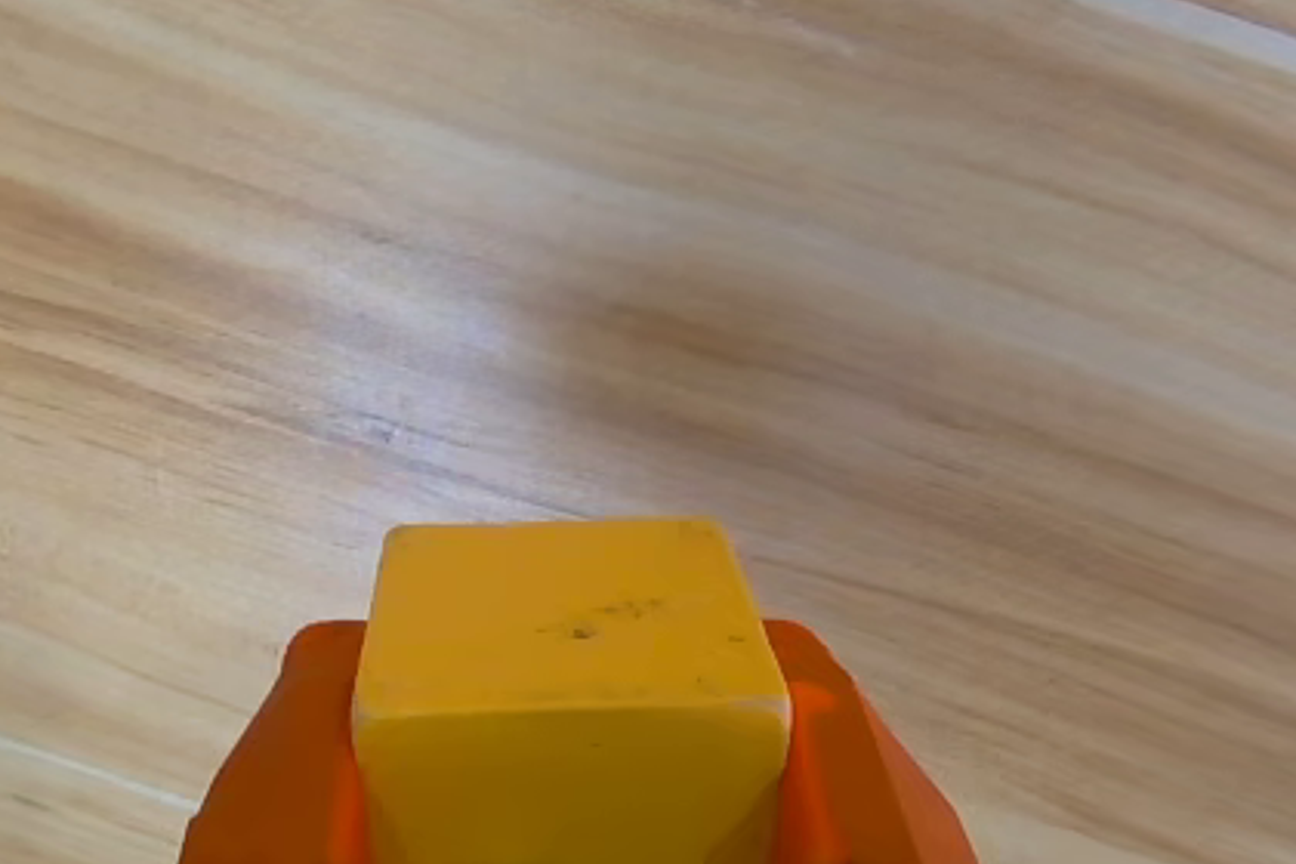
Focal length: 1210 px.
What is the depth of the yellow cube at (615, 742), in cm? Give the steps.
Actual size ~ 4.1 cm
Opposite edges: (356, 742), (785, 742)
Apparent size = 785 - 356 = 429 px
Distance = focal length * actual size / apparent size = 1210 * 4.1 / 429 = 11.6 cm
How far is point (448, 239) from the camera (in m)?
0.235
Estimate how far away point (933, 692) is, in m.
0.257
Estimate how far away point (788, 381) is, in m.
0.238
